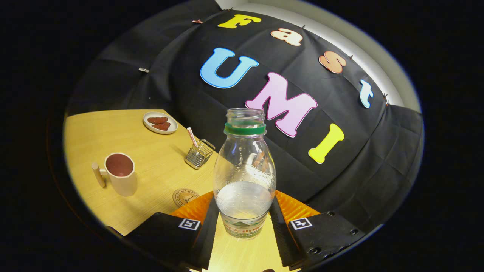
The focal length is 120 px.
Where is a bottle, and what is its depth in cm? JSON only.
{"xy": [244, 175], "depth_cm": 9.1}
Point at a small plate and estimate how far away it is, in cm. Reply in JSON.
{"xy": [160, 122], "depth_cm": 56.7}
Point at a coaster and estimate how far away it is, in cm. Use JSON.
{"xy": [185, 197], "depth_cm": 32.1}
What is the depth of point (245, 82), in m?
0.644
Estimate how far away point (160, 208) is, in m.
0.227
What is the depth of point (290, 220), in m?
0.073
